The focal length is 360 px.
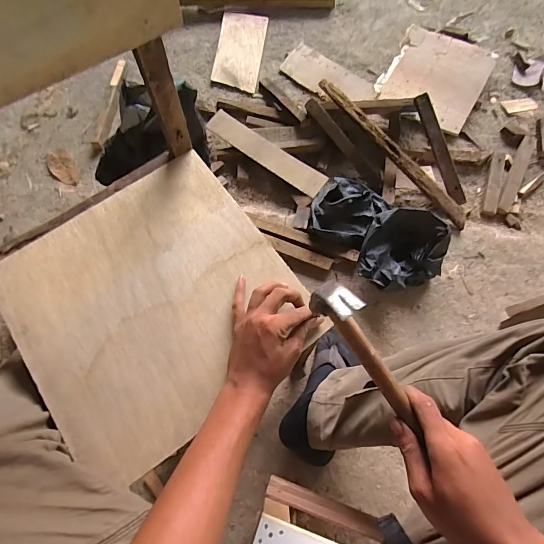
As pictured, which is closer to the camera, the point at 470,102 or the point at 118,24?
the point at 118,24

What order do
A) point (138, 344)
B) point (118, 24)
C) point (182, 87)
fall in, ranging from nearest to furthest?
point (118, 24) → point (138, 344) → point (182, 87)

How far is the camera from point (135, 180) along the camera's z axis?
0.533 metres

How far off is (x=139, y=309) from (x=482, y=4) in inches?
53.34

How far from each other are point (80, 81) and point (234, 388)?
3.483 ft

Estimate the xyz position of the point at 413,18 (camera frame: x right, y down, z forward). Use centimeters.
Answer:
(43.0, -77.0, 110.1)

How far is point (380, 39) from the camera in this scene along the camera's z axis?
1.080 m

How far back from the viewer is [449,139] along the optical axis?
0.946 metres

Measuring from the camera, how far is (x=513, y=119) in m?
0.953

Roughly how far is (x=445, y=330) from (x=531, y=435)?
408 mm

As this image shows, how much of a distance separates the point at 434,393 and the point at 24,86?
577 millimetres

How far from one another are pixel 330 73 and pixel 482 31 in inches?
19.10

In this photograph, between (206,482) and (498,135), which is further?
(498,135)

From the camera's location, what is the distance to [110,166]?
79.3 cm

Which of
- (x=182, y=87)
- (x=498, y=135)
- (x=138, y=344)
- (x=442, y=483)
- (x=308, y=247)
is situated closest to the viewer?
(x=442, y=483)

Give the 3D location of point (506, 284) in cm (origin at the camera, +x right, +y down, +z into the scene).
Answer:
(51.8, 2.7, 79.8)

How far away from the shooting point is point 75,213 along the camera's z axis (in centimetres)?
51.8

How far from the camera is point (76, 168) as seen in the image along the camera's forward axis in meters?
0.937

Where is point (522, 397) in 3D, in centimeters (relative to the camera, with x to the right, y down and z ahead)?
(28.4, 14.3, 41.1)

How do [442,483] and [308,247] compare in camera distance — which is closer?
[442,483]

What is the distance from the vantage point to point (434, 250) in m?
0.754

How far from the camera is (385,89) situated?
99.0 cm

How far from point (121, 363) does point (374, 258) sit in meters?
0.531
